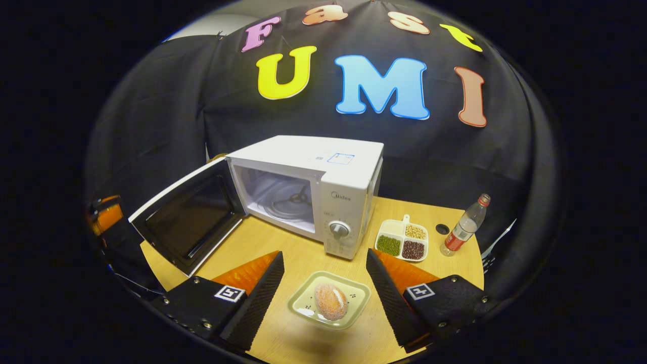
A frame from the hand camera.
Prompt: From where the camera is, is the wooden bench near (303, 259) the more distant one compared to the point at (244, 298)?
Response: yep

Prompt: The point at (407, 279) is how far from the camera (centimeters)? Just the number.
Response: 8.4

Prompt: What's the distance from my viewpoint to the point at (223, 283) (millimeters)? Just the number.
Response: 74

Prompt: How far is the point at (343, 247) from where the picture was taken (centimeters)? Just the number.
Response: 33.7

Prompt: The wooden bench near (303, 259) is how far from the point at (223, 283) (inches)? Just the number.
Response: 13.1

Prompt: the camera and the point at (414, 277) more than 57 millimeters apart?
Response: yep

